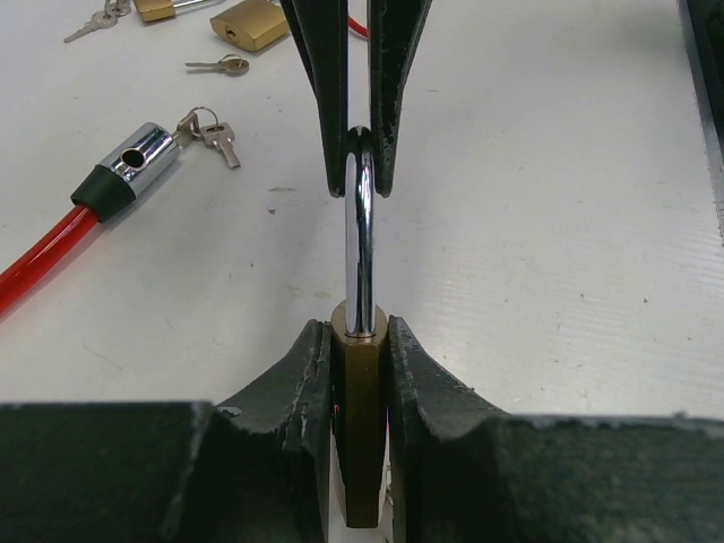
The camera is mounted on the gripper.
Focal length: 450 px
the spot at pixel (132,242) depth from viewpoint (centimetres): 23.1
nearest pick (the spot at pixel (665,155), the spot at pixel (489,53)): spot at pixel (665,155)
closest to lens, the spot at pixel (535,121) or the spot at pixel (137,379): spot at pixel (137,379)
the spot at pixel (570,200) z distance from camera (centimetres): 24.1
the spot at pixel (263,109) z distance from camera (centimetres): 28.9
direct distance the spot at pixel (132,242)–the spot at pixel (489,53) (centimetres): 27.0
